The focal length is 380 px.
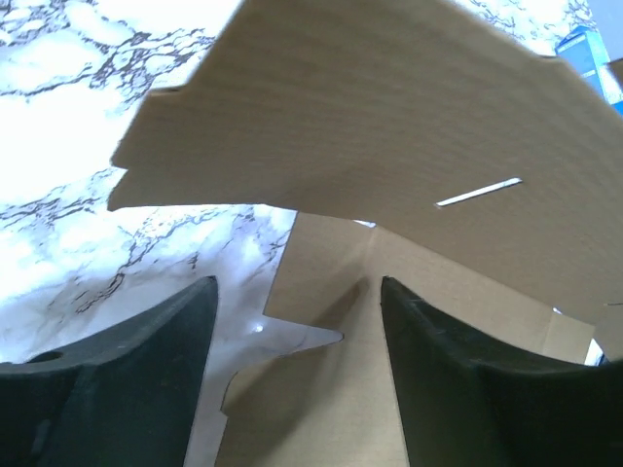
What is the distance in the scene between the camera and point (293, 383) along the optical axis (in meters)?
0.17

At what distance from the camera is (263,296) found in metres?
0.19

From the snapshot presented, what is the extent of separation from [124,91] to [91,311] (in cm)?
9.4

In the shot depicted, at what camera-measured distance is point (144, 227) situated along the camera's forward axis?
0.527 feet

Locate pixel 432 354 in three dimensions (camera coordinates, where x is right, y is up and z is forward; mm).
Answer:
(26, -26, 85)

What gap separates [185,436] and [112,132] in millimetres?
123

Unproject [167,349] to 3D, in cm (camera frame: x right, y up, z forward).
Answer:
(-3.8, -2.9, 9.9)

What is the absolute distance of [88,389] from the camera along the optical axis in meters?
0.07

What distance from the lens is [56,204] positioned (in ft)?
0.47

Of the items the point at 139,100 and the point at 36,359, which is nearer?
the point at 36,359

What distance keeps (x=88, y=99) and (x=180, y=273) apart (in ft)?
0.27

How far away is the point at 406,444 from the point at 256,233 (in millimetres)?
115

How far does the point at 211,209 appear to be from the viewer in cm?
17.8

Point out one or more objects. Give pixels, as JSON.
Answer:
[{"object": "flat cardboard", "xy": [332, 409]}, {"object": "raised panel", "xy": [370, 106]}]

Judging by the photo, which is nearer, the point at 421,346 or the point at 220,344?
the point at 421,346

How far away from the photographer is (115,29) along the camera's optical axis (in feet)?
0.55

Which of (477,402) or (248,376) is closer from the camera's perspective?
(477,402)

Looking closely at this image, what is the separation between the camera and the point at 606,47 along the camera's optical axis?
51.6cm
